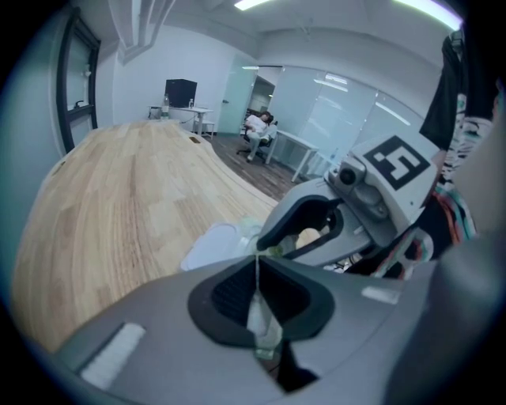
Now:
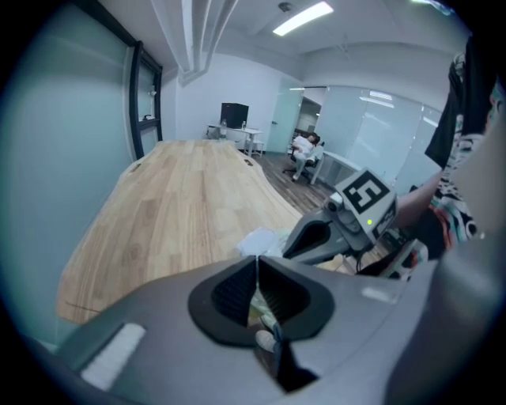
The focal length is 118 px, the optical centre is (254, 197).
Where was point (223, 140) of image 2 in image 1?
[165, 119]
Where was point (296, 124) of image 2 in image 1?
[248, 104]
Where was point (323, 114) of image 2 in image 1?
[276, 95]
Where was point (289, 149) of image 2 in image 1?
[242, 130]
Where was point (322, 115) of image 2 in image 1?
[275, 95]
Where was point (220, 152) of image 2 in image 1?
[159, 131]
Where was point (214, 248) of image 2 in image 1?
[151, 268]
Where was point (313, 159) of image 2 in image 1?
[267, 138]
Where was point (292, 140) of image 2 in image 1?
[244, 120]
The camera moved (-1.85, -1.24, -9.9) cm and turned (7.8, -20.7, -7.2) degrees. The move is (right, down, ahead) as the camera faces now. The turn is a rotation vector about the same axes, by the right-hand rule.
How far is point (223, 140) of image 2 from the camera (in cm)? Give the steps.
Same point in image 1: (165, 119)
Lens distortion: too large to triangulate
Estimated depth ≈ 116.0 cm
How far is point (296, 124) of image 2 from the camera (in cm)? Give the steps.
Same point in image 1: (248, 104)
Lens distortion: too large to triangulate
Estimated depth ≈ 367.3 cm
